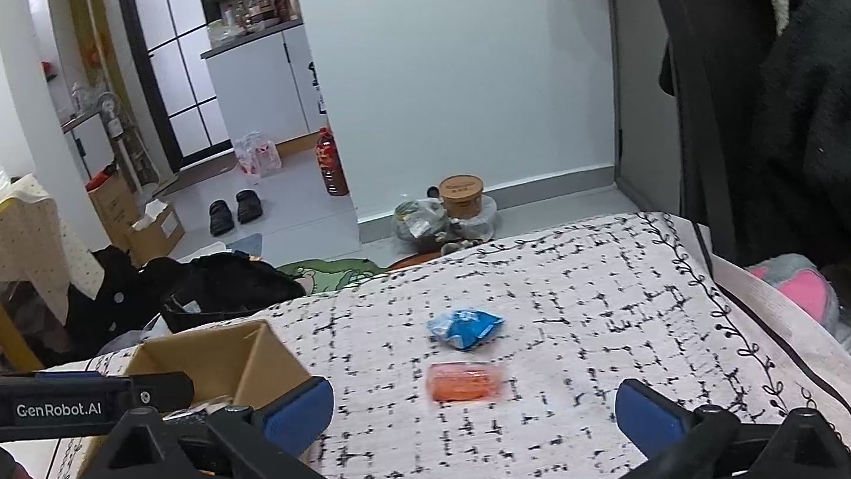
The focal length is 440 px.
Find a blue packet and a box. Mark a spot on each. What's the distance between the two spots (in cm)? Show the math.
Blue packet: at (468, 327), depth ≈ 37.1 cm
Box: at (265, 358), depth ≈ 28.9 cm
Gap in the image plane ≈ 14.7 cm
Depth gap = 37.1 − 28.9 = 8.2 cm
Straight-line distance = √(gap in the image plane² + depth gap²) = √(14.7² + 8.2²) = 16.8 cm
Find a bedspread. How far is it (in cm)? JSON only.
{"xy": [608, 298], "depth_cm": 39.6}
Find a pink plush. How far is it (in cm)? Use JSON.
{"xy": [802, 287], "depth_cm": 29.7}
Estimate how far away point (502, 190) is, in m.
1.501
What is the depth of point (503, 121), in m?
1.382
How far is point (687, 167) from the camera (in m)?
0.461
